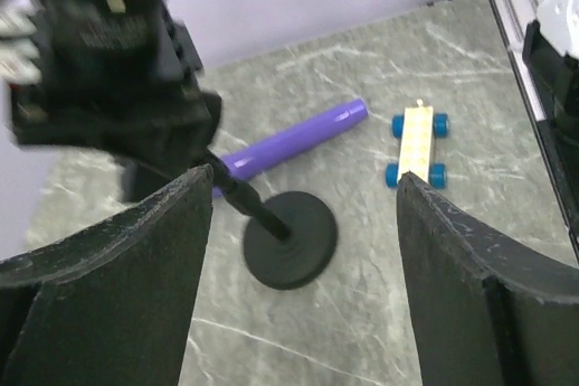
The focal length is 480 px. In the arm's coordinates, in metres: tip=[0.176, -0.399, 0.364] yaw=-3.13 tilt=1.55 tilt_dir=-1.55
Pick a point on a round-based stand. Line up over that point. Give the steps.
Round-based stand: pixel (287, 263)
Where the gripper would land: (458, 381)
Offset right in the picture ≈ -0.160 m
Offset up in the picture ≈ 0.119 m
Picture right, in the arm's axes = (cos(yaw), sin(yaw)) = (cos(-3.13), sin(-3.13)) = (-1.000, -0.012)
Picture up, in the arm's axes = (-sin(yaw), cos(yaw)) = (0.012, -1.000)
Move = offset right × picture right + offset up × picture up = -0.160 × (-1.000, -0.012) + 0.119 × (0.012, -1.000) = (0.161, -0.117) m
Target = tip + move = (0.176, -0.399) + (0.161, -0.117) = (0.337, -0.516) m
Distance to move = √(0.161² + (-0.117)²) = 0.199 m
Lined up before the move (within 0.02 m)? 0.199 ≥ 0.02, so no
